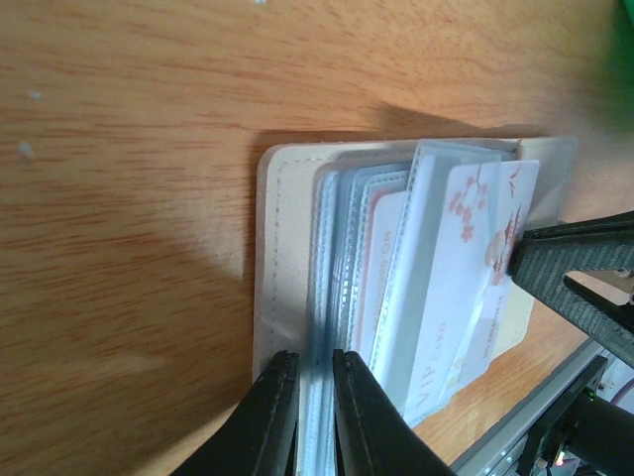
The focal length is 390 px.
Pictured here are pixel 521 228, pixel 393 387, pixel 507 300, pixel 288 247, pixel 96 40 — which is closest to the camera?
pixel 96 40

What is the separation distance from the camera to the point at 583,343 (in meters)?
0.382

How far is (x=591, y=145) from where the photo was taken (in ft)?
0.667

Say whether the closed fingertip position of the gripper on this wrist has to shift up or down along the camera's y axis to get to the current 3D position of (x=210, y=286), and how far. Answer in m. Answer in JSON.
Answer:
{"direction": "up", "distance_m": 0.024}

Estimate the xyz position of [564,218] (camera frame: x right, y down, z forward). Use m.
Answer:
(0.138, -0.009, 0.212)

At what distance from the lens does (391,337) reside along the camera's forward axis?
0.347 feet

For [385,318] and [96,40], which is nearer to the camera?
[96,40]

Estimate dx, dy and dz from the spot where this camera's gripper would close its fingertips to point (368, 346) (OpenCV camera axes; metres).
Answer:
(0.013, -0.005, 0.004)

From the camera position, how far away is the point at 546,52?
0.139m

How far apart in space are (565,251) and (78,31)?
13.7cm

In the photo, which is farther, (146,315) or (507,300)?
(507,300)

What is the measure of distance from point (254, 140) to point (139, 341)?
0.044 m

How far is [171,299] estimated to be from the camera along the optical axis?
0.074 m

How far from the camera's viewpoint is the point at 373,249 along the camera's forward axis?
3.51 inches

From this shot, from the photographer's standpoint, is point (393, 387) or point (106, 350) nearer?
point (106, 350)

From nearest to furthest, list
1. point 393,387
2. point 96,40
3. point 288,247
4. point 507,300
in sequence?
point 96,40 < point 288,247 < point 393,387 < point 507,300

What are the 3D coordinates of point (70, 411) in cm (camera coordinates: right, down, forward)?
(-4.3, 3.1, 6.8)

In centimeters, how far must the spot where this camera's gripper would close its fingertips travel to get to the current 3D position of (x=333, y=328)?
1.2

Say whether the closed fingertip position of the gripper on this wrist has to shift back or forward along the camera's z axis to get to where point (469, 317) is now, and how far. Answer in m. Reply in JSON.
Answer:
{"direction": "forward", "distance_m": 0.038}

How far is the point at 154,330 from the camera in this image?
0.073m

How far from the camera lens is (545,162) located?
0.149 metres

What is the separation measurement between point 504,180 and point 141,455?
121 mm

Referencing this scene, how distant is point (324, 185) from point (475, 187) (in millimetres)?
52

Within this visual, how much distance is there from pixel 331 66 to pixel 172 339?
64mm

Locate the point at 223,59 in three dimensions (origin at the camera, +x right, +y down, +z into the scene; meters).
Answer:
(-0.015, -0.030, 0.066)

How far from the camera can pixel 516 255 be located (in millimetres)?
140

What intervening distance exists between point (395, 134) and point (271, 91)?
0.040 meters
